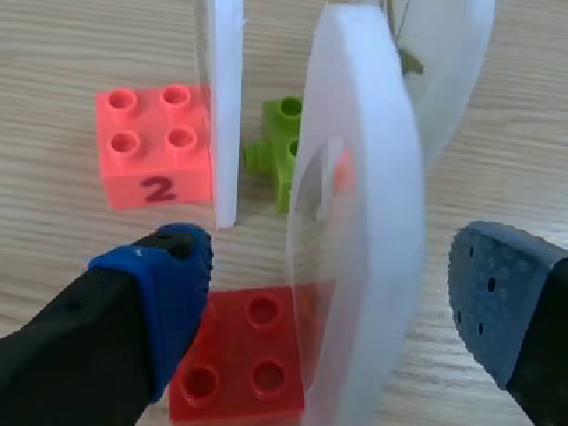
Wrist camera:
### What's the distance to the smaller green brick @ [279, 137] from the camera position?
16 centimetres

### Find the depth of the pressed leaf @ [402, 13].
13 centimetres

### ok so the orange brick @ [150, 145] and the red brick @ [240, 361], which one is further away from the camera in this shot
the orange brick

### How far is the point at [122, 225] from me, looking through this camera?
17 centimetres

